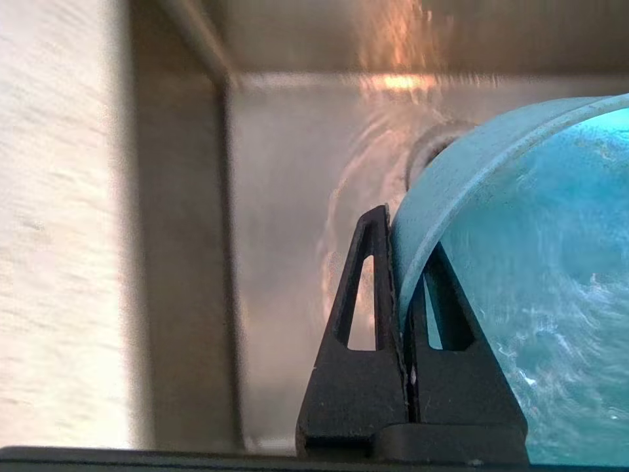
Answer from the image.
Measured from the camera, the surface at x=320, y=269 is 43.6 cm away.
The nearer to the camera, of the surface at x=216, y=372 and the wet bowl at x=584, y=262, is the wet bowl at x=584, y=262.
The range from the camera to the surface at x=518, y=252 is 16.5 cm.
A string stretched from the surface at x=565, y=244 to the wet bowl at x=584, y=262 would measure 1.0 cm.
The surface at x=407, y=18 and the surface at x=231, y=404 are 37.9 cm apart.
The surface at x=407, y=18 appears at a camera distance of 31.6 cm.
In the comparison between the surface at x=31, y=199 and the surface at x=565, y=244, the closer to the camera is the surface at x=565, y=244.
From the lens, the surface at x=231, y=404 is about 42.7 cm away.
